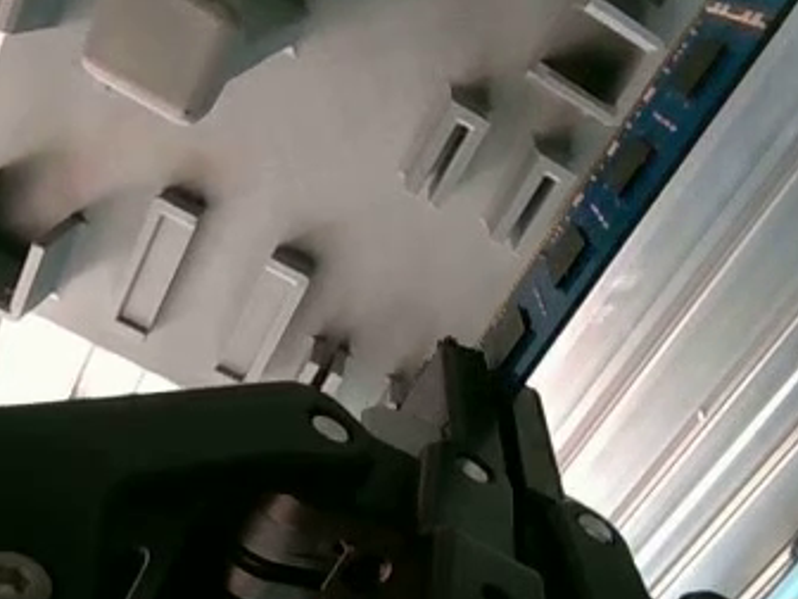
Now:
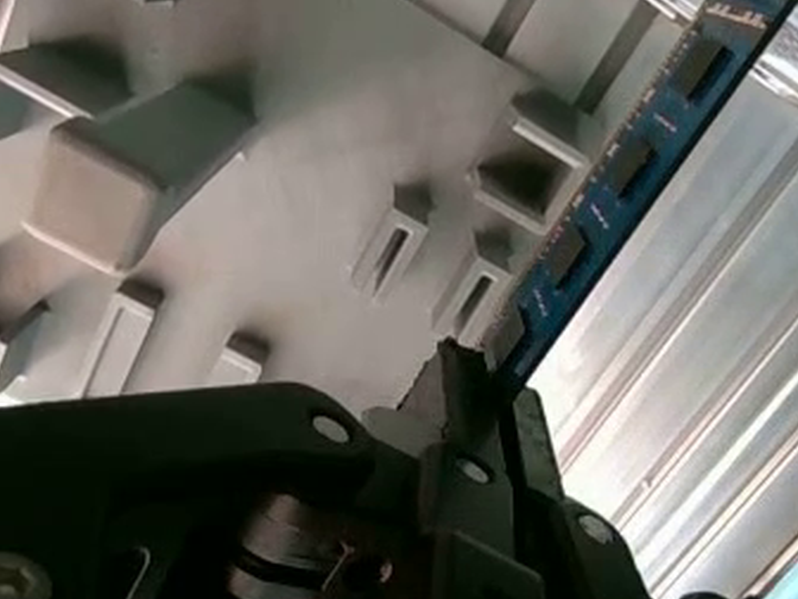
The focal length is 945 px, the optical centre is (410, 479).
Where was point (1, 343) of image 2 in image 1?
[38, 247]
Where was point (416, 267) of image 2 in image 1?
[472, 174]
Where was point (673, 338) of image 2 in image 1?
[736, 253]
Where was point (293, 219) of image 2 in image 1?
[344, 122]
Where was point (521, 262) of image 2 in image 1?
[582, 168]
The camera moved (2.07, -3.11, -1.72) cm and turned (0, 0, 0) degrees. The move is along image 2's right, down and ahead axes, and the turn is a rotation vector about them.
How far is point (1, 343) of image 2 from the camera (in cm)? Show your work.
In image 1: (38, 247)
Lens distortion: small
Corrected for the turn = (38, 247) rotated by (0, 0, 0) degrees = (38, 247)
Disparity in y = 247 - 343 = -96 px
Pixels from centre = 247 - 479 = -232 px
Depth = (focal length * move down - pixels from centre * move ahead) / disparity = (945 * (-3.11) - (-232) * (-1.72)) / (-96) = (-2938.95 - 399.04) / (-96) = -3337.99 / (-96) = 34.8 cm
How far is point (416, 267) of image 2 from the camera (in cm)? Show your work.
In image 1: (472, 174)
Lens distortion: small
Corrected for the turn = (472, 174) rotated by (0, 0, 0) degrees = (472, 174)
Disparity in y = 174 - 267 = -93 px
Pixels from centre = 174 - 479 = -305 px
Depth = (focal length * move down - pixels from centre * move ahead) / disparity = (945 * (-3.11) - (-305) * (-1.72)) / (-93) = (-2938.95 - 524.6) / (-93) = -3463.55 / (-93) = 37.2 cm
